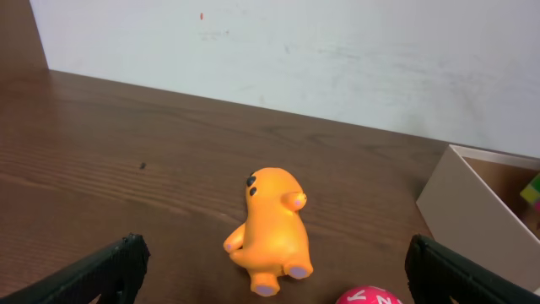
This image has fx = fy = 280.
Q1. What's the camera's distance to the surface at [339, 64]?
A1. About 55.3 cm

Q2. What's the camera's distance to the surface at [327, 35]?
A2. About 52.9 cm

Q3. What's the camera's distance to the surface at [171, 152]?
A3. About 42.0 cm

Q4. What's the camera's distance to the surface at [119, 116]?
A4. About 48.6 cm

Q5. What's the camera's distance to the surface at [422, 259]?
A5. About 9.1 cm

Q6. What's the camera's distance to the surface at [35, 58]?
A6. About 59.1 cm

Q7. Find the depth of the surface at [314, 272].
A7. About 28.0 cm

